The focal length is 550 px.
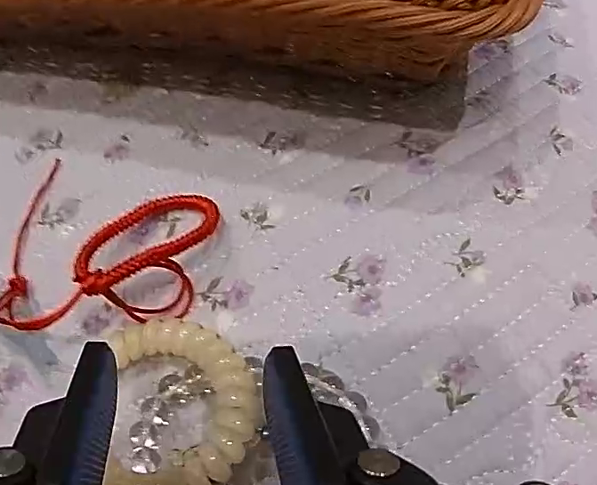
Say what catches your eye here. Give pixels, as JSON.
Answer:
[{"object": "brown wicker basket", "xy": [191, 20]}, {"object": "red cord bracelet", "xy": [147, 242]}, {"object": "cream coil tie", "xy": [191, 420]}]

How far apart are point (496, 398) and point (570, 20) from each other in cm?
17.9

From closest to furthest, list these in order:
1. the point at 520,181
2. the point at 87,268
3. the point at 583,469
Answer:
the point at 583,469
the point at 87,268
the point at 520,181

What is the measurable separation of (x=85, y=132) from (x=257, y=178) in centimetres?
7.1

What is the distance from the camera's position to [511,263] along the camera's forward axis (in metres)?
0.160

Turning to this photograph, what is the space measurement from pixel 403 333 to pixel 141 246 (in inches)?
3.37

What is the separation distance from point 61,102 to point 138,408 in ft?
0.430

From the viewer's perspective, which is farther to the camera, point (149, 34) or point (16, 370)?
point (149, 34)

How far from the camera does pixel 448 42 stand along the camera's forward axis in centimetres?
14.3

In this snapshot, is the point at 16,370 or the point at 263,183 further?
the point at 263,183

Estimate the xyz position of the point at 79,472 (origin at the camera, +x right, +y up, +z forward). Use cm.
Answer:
(-3.4, -3.8, 7.8)

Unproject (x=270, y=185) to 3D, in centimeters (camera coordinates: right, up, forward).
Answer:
(-0.9, 1.9, 18.0)

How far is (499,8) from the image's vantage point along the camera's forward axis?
136mm

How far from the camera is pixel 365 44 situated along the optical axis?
0.544ft

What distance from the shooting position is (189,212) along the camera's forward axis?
17.6cm

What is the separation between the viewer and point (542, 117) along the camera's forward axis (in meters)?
0.190

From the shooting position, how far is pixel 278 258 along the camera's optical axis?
0.166 meters

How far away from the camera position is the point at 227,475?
0.127 m
